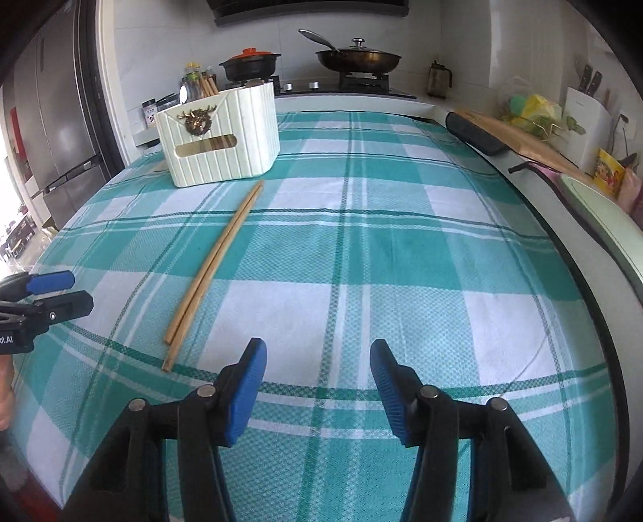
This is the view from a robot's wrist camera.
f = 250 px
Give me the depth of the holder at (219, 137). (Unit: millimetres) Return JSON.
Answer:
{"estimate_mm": 256}
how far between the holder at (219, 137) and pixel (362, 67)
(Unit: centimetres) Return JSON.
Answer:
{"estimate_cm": 68.7}
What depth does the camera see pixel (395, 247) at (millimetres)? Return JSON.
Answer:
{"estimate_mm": 196}
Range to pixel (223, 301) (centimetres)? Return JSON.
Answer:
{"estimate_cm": 16.8}
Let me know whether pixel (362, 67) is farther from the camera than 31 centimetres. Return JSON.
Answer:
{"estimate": true}
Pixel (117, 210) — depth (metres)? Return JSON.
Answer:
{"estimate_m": 0.295}
